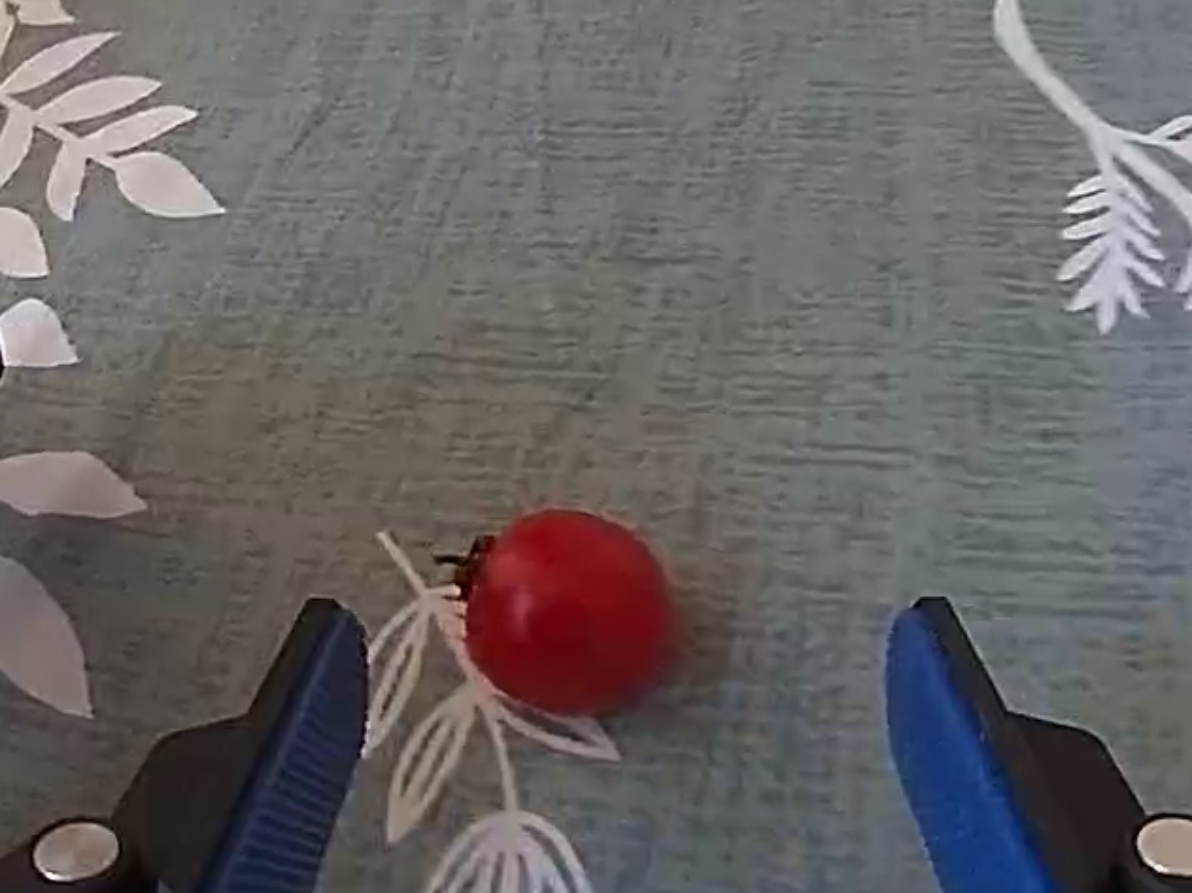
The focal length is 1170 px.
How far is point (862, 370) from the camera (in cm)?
19.9
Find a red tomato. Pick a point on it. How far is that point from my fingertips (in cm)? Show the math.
Where the fingertips would meet: pixel (624, 656), depth ≈ 12.9 cm
Red tomato: pixel (560, 601), depth ≈ 15.3 cm
Forward = object depth − fingertip depth = 15.3 − 12.9 = 2.4 cm
Right of the fingertips ≈ -0.8 cm
Down from the fingertips ≈ -0.1 cm
Total distance = √(forward² + right² + down²) = √(2.4² + (-0.8)² + (-0.1)²) = 2.5 cm
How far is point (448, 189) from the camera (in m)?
0.25
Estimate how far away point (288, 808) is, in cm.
9.1
